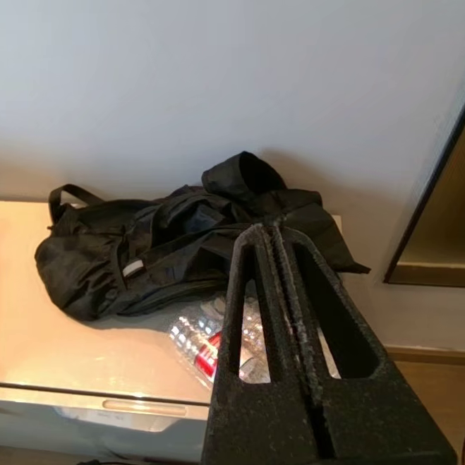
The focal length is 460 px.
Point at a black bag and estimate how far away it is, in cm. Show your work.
Location: (133, 256)
Endpoints: (37, 262), (323, 209)
Apparent size = √((323 - 37)² + (262 - 209)²) = 291 px
True size ≈ 45.5 cm
Depth = focal length · true size / apparent size = 460 · 45.5 / 291 = 71.9 cm
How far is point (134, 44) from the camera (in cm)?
58.2
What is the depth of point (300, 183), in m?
0.77
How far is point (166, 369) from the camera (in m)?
0.68
